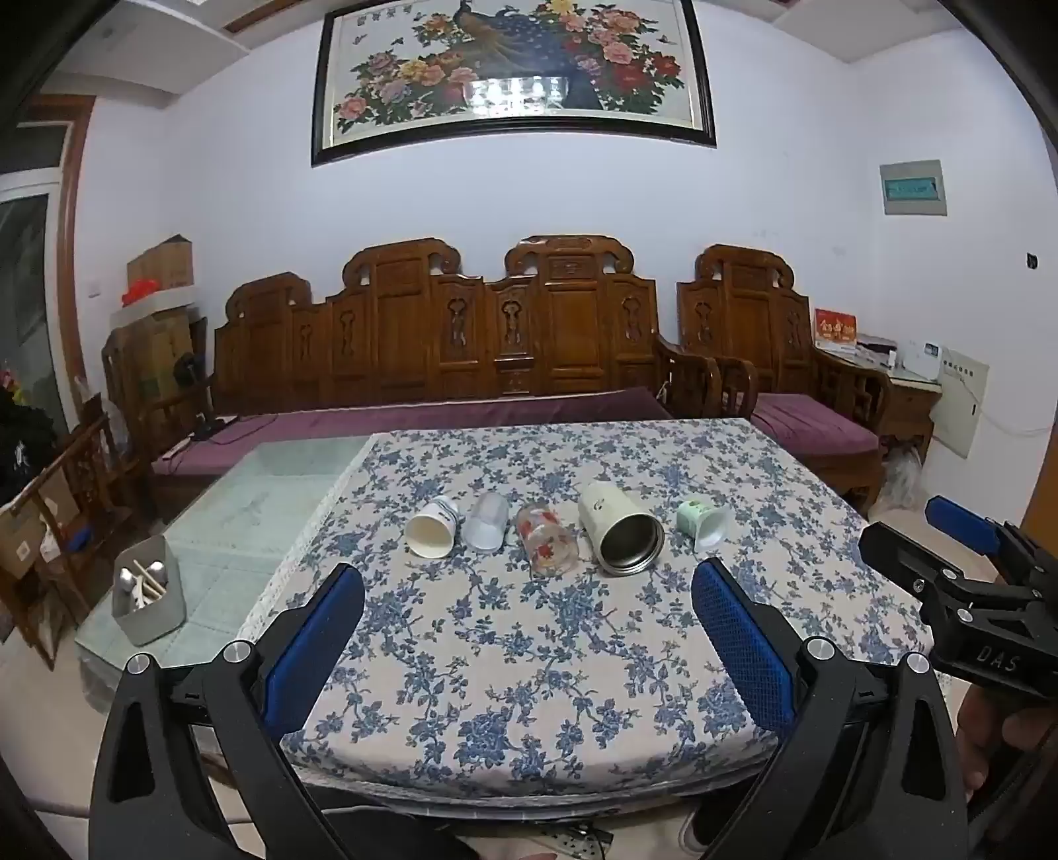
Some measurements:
**Question:** is the white paper cup near (434, 526) over 4 inches wide
[a] No [b] Yes
**Answer:** a

**Question:** How far apart are the carved wooden sofa near (463, 344) and the cream steel-lined tumbler near (622, 534) in real space, point to point?
[a] 16.9 inches [b] 49.8 inches [c] 85.4 inches [d] 29.0 inches
**Answer:** b

**Question:** Find the distance between the blue-flowered tablecloth near (543, 662) and the camera.
[a] 31.0 inches [b] 63.2 inches [c] 15.2 inches [d] 128.8 inches
**Answer:** c

**Question:** What distance is the cream steel-lined tumbler near (622, 534) from the camera at?
[a] 35.1 inches [b] 20.2 inches [c] 61.0 inches
**Answer:** b

**Question:** The small green cup near (703, 523) — depth?
[a] 20.8 inches [b] 38.1 inches
**Answer:** a

